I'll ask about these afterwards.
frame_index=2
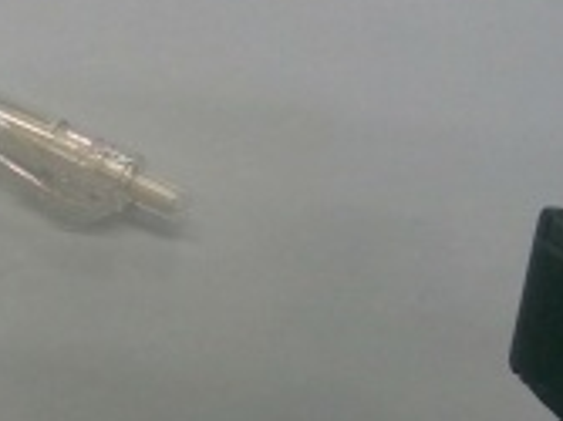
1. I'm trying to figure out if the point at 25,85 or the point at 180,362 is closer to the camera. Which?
point at 180,362
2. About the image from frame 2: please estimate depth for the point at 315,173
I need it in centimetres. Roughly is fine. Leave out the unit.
16
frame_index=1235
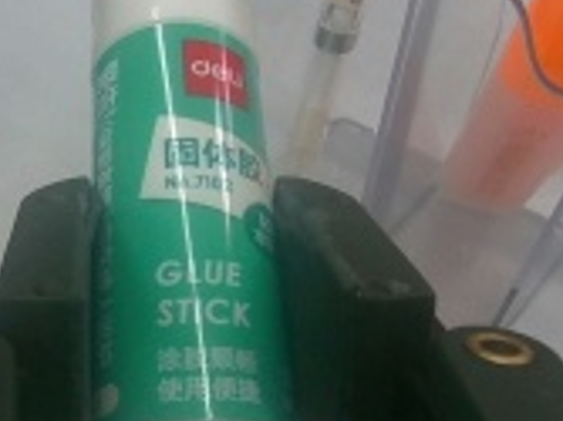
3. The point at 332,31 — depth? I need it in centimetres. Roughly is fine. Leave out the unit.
17
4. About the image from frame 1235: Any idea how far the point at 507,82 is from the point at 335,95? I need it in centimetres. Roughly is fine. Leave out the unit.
4
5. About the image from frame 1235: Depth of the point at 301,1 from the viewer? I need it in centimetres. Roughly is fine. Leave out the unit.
17
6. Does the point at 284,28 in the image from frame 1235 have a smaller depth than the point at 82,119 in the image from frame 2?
no
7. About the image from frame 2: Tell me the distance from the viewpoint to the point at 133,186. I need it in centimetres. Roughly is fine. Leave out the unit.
14
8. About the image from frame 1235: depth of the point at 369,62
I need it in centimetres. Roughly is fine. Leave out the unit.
17
